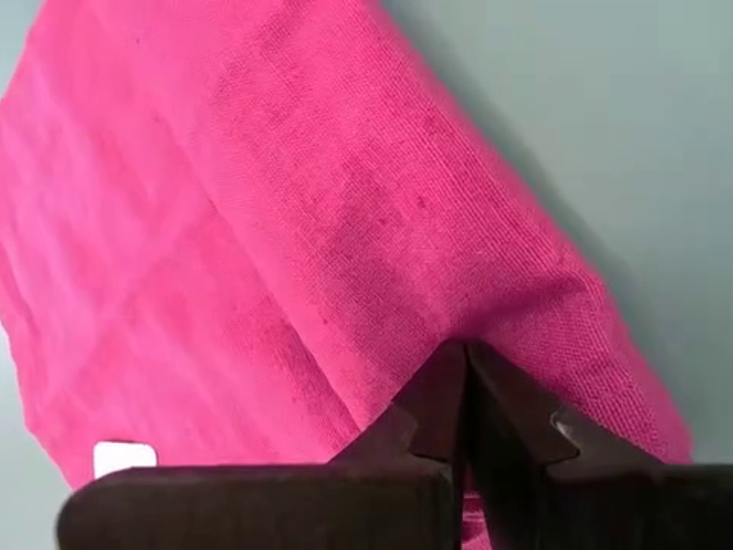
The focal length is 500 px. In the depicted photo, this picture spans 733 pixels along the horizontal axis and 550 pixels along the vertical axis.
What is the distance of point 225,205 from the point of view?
12.8cm

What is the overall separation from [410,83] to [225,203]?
56mm

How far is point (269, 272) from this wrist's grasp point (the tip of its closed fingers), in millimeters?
52

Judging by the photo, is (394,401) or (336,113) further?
(336,113)

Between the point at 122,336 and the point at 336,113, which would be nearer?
the point at 336,113

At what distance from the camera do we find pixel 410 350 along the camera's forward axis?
10.9cm

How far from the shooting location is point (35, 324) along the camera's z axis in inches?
7.22

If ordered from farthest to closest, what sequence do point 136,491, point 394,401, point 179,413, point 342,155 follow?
point 179,413 → point 342,155 → point 394,401 → point 136,491

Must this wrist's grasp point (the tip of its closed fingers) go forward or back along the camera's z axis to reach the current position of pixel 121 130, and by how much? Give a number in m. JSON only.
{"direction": "forward", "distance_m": 0.038}

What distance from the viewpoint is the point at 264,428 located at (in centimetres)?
13.1

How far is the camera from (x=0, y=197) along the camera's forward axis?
7.10 inches

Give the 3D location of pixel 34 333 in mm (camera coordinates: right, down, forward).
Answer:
(-116, 21, 185)

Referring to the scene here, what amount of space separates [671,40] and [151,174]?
13.0 cm

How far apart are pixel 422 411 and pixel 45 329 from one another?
6.34 inches

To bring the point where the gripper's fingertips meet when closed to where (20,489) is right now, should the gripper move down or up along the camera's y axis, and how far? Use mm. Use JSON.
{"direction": "down", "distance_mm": 64}

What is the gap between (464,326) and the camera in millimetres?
102

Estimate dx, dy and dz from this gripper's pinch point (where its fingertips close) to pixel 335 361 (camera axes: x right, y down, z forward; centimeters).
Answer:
(-2.9, 0.0, 0.9)

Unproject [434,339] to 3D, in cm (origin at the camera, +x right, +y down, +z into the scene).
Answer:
(1.5, 1.4, 10.6)

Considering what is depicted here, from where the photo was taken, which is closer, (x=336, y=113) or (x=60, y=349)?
(x=336, y=113)

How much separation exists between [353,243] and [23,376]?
5.99 inches

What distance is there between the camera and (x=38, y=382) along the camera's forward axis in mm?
186

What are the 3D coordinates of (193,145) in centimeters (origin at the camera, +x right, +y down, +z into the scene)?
(-4.3, -3.3, 13.0)

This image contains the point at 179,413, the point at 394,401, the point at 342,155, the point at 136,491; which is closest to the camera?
the point at 136,491

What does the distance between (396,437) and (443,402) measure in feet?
0.043

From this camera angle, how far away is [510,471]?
0.227 ft

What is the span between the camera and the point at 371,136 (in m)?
0.106
